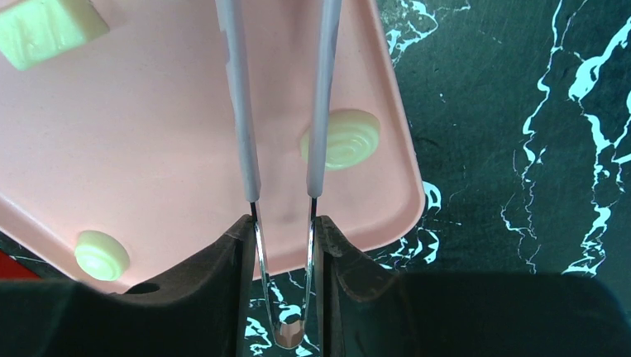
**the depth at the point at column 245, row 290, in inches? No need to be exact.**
5 in

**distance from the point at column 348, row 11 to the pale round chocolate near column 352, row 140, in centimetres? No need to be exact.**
5 cm

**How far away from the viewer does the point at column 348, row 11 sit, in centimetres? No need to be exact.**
14 cm

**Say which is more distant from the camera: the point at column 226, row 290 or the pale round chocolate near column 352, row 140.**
the pale round chocolate near column 352, row 140

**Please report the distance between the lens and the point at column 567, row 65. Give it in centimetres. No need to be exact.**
16 cm

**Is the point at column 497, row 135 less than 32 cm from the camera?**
yes

